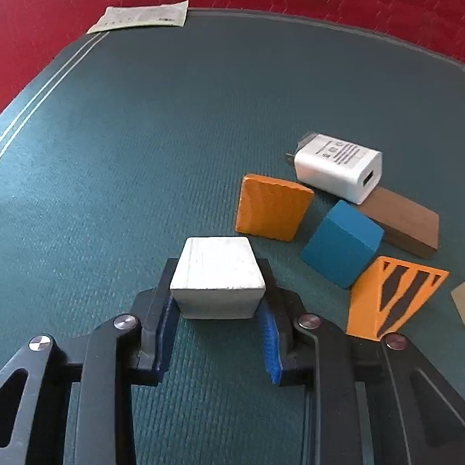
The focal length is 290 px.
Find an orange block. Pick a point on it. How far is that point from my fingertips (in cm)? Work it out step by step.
Where the fingertips would meet: pixel (219, 266), depth ~ 13.1 cm
Orange block: pixel (272, 208), depth ~ 12.7 cm
Forward = object depth - fingertip depth = 12.7 - 13.1 = -0.4 cm
Right of the fingertips ~ 2.3 cm
Down from the fingertips ~ -2.7 cm
Total distance = sqrt(forward**2 + right**2 + down**2) = sqrt((-0.4)**2 + 2.3**2 + (-2.7)**2) = 3.6 cm
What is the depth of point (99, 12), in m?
0.444
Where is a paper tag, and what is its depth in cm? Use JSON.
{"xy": [115, 18], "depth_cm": 37.6}
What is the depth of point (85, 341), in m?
0.074
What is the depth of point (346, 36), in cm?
36.9
